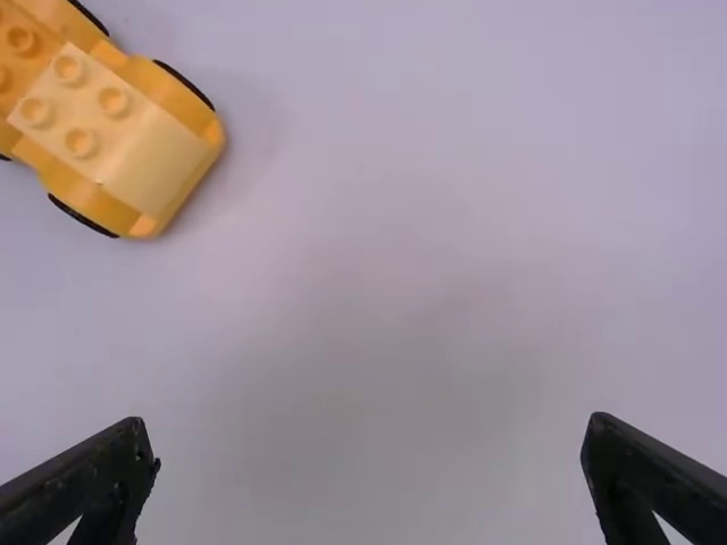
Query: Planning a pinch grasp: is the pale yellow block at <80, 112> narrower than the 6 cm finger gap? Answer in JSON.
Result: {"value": true}
